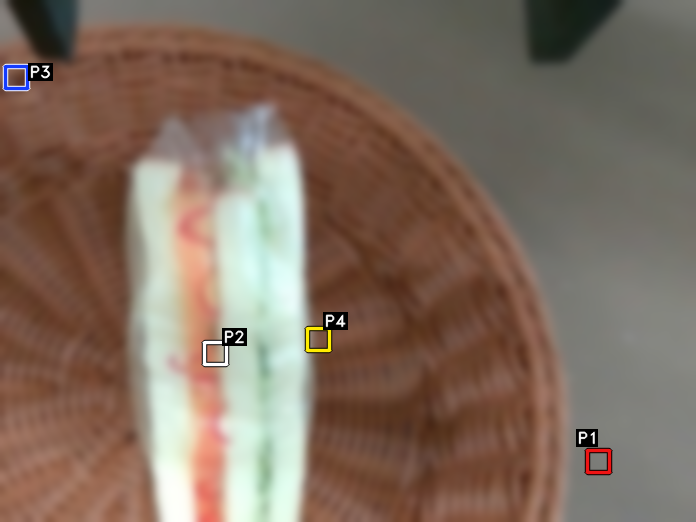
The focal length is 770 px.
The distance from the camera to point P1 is 34.0 centimetres.
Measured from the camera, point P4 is 31.1 centimetres away.
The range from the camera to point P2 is 21.8 centimetres.
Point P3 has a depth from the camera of 28.7 centimetres.
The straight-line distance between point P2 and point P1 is 19.8 centimetres.
